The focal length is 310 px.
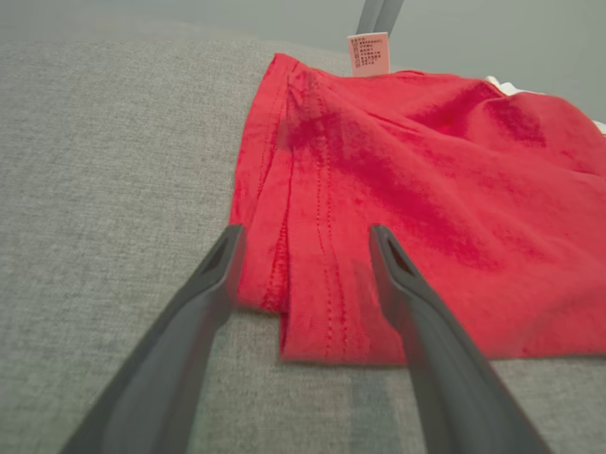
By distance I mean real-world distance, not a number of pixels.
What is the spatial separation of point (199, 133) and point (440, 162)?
12.0cm

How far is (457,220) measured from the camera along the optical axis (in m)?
0.129

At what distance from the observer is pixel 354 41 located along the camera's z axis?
0.625 feet

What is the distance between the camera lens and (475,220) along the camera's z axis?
13.2 cm

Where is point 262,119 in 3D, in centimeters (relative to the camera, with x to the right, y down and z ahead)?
(-2.1, -5.7, 15.9)

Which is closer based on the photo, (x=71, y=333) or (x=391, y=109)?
(x=71, y=333)

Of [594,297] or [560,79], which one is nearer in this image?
[594,297]

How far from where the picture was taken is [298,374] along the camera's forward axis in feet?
0.312

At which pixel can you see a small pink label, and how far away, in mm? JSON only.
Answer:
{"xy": [368, 55], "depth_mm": 197}

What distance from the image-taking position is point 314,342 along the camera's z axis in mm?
96

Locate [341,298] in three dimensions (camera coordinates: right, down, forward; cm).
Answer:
(1.3, 2.4, 10.5)

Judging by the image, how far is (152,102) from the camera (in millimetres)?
161

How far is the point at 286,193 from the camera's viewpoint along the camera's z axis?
12.9 cm

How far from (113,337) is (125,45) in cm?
20.3

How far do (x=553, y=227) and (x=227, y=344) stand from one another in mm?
161

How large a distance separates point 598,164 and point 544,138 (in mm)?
40

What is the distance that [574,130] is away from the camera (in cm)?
20.5

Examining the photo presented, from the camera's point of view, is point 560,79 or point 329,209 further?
point 560,79
